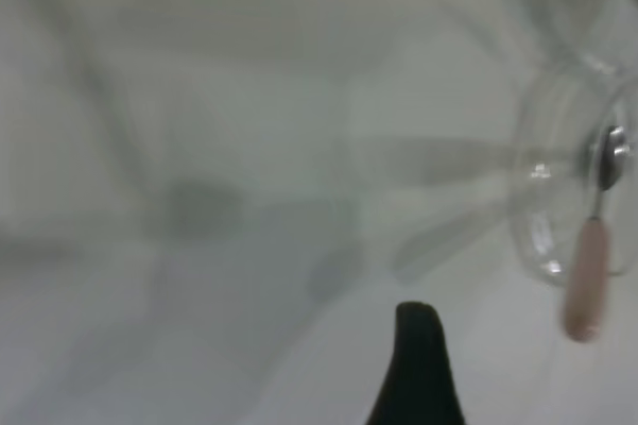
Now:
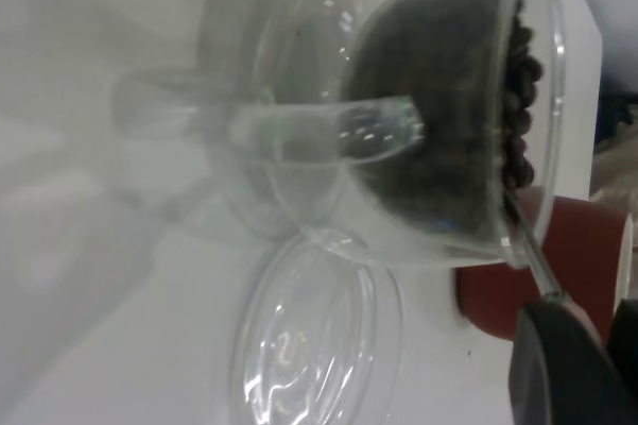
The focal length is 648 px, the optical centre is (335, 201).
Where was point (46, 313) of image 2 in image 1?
[373, 101]
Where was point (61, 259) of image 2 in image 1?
[383, 57]
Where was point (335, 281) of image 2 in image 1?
[587, 126]
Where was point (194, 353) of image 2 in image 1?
[471, 164]
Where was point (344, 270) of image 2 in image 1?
[595, 117]
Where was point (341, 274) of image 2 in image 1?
[592, 121]
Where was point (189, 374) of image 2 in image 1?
[467, 182]
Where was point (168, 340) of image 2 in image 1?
[453, 147]
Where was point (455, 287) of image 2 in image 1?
out of view
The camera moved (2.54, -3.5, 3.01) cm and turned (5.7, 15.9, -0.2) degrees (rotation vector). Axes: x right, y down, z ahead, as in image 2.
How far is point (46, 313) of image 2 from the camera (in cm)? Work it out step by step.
Match in image 1: (373, 101)
Lens distortion: small
Corrected for the turn = (373, 101) rotated by (-5.7, -15.9, 0.2) degrees = (191, 165)
Disparity in y = 165 - 313 = -148 px
Pixels from centre = 165 - 201 = -36 px
Depth = (focal length * move down - pixels from centre * move ahead) / disparity = (648 * (-3.5) - (-36) * 3.01) / (-148) = (-2268 - (-108.36)) / (-148) = -2159.64 / (-148) = 14.6 cm
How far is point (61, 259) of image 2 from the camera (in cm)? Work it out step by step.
Match in image 1: (383, 57)
Lens distortion: small
Corrected for the turn = (383, 57) rotated by (-5.7, -15.9, 0.2) degrees = (202, 122)
Disparity in x = 202 - 61 = 141 px
Pixels from centre = 202 - 335 = -133 px
Depth = (focal length * move right - pixels from centre * move ahead) / disparity = (648 * 2.54 - (-133) * 3.01) / 141 = (1645.92 - (-400.33)) / 141 = 2046.25 / 141 = 14.5 cm
